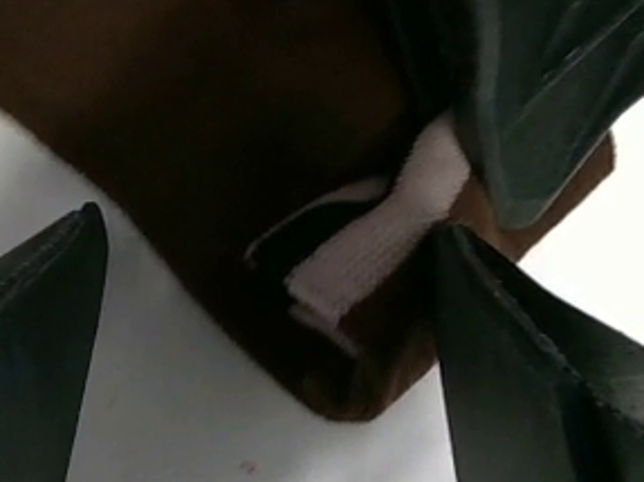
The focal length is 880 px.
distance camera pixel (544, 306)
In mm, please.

around 107 millimetres

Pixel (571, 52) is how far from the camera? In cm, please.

around 13.5 centimetres

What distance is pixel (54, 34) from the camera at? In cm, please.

around 14.7 centimetres

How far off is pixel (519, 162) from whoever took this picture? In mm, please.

around 151 millimetres

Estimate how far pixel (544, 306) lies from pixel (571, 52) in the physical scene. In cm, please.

around 4.8 centimetres

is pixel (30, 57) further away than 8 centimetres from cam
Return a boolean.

true

